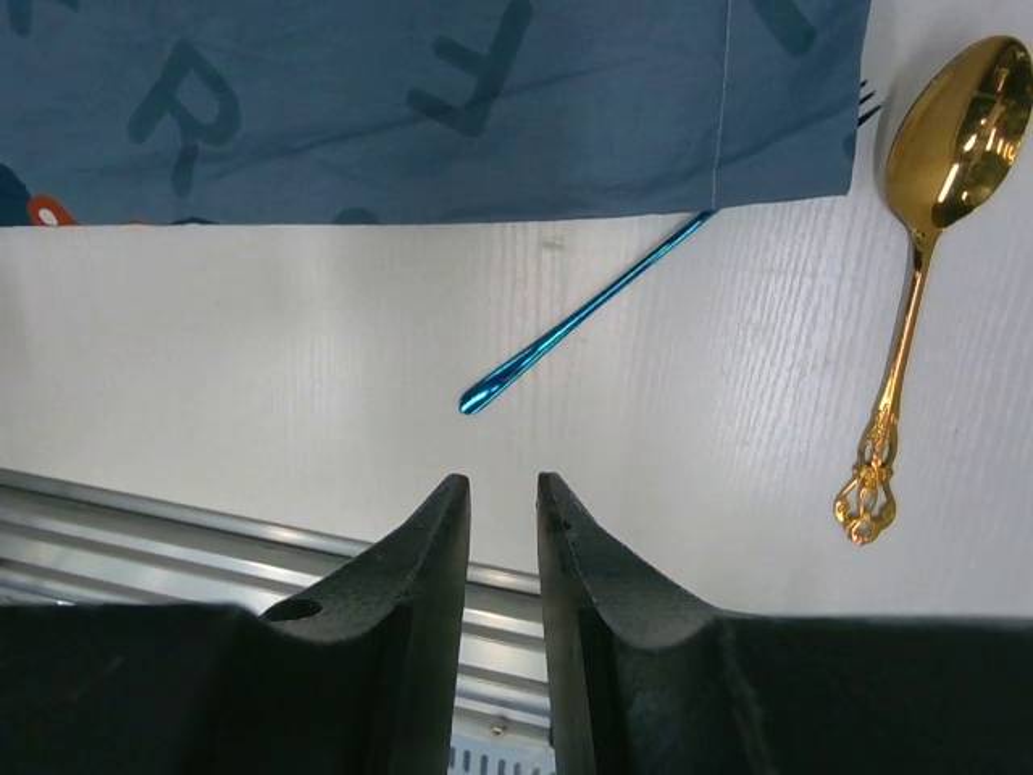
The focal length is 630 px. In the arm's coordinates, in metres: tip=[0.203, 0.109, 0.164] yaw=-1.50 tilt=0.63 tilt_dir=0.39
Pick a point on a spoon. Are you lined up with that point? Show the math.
Spoon: pixel (959, 138)
Going straight down, the gripper lands at: (577, 346)
Offset right in the image ≈ 0.133 m
Offset up in the image ≈ 0.088 m
Image right, in the arm's axes = (cos(yaw), sin(yaw)) = (cos(-1.50), sin(-1.50)) = (0.071, -0.997)
Image up, in the arm's axes = (-sin(yaw), cos(yaw)) = (0.997, 0.071)
Move = offset right × image right + offset up × image up = 0.133 × (0.071, -0.997) + 0.088 × (0.997, 0.071) = (0.097, -0.126) m
Target = tip + move = (0.203, 0.109) + (0.097, -0.126) = (0.300, -0.017) m
Length of the move = √(0.097² + (-0.126)²) = 0.159 m
Lined up (within 0.02 m)? 0.159 ≥ 0.02, so no
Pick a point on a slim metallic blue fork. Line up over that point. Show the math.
Slim metallic blue fork: pixel (489, 388)
Going straight down, the gripper lands at: (577, 346)
Offset right in the image ≈ -0.042 m
Offset up in the image ≈ -0.023 m
Image right, in the arm's axes = (cos(yaw), sin(yaw)) = (cos(-1.50), sin(-1.50)) = (0.071, -0.997)
Image up, in the arm's axes = (-sin(yaw), cos(yaw)) = (0.997, 0.071)
Move = offset right × image right + offset up × image up = -0.042 × (0.071, -0.997) + (-0.023) × (0.997, 0.071) = (-0.026, 0.040) m
Target = tip + move = (0.203, 0.109) + (-0.026, 0.040) = (0.177, 0.149) m
Length of the move = √((-0.026)² + 0.040²) = 0.048 m
Lined up before moving (within 0.02 m)? 0.048 ≥ 0.02, so no
